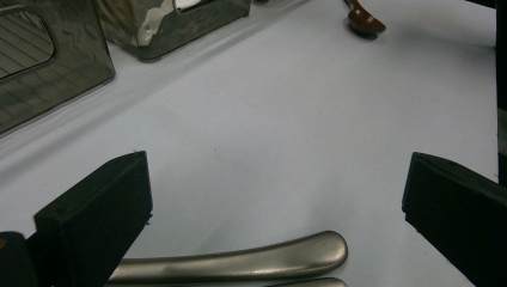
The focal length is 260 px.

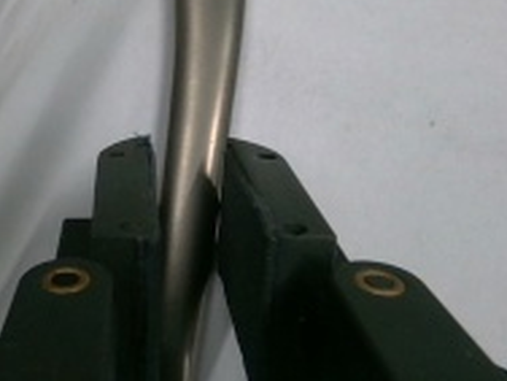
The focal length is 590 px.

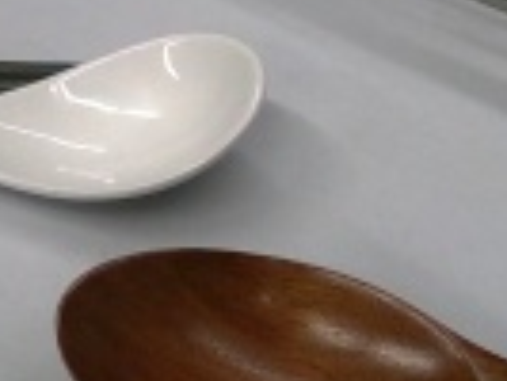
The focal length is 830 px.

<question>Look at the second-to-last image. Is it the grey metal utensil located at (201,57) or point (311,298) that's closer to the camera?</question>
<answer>Point (311,298).</answer>
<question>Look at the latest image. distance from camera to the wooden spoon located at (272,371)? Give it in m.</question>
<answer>0.138 m.</answer>
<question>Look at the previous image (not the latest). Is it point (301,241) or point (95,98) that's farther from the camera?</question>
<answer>Point (95,98).</answer>
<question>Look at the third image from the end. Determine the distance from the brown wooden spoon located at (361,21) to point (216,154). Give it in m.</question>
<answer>0.244 m.</answer>
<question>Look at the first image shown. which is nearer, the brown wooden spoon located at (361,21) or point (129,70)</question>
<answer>Point (129,70).</answer>
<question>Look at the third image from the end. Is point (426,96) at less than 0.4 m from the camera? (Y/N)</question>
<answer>Y.</answer>
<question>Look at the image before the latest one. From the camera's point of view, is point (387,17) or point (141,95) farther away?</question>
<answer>Point (387,17).</answer>
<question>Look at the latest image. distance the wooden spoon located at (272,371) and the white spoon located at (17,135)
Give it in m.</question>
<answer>0.072 m.</answer>
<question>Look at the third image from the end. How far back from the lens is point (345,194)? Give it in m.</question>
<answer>0.155 m.</answer>
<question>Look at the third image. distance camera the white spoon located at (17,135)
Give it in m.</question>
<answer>0.168 m.</answer>
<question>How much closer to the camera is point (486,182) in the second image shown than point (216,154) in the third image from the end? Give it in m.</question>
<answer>0.032 m.</answer>
